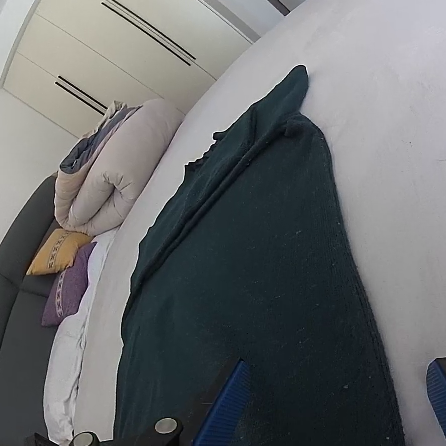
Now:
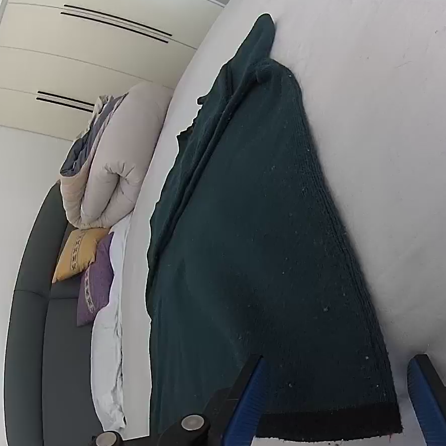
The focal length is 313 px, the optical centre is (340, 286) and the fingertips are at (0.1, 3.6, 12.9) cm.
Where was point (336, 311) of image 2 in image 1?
[356, 391]
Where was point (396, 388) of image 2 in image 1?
out of view
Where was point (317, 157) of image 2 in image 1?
[346, 233]
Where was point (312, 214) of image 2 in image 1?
[340, 291]
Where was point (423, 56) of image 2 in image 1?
out of view
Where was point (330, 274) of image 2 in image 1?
[354, 356]
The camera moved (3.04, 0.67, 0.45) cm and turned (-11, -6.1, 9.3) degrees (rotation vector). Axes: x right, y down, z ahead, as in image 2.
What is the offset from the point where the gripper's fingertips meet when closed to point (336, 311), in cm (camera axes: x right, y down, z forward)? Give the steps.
In image 1: (356, 391)
Lens distortion: small
Corrected for the turn = (356, 391) rotated by (11, 6.1, -9.3) degrees = (400, 322)
Parallax in x = 400 - 336 = 64 px
Pixels from centre = 400 - 340 = 60 px
Depth = (focal length * move right - pixels from centre * move ahead) / parallax = (313 * 3.04 - 60 * 0.45) / 64 = (951.52 - 27) / 64 = 924.52 / 64 = 14.4 cm
Right of the camera = (x - centre x) * depth / focal length = (336 - 340) * 14.4 / 313 = -0.2 cm
Down from the camera = (y - centre y) * depth / focal length = (311 - 286) * 14.4 / 313 = 1.2 cm
From the fingertips = (right, down, depth) - fingertips = (-0.2, 1.2, 14.4) - (0.1, 3.6, 12.9) = (-0.3, -2.4, 1.5) cm
Between the fingers? no
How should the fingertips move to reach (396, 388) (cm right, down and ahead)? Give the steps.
In image 1: out of view, so can't triangulate
Depth by eye ~ 12.0 cm
Right of the camera ~ 2.3 cm
Down from the camera ~ 4.1 cm
From the fingertips = (right, down, depth) - fingertips = (2.3, 4.1, 12.0) - (0.1, 3.6, 12.9) = (2.2, 0.5, -0.9) cm
Between the fingers? maybe
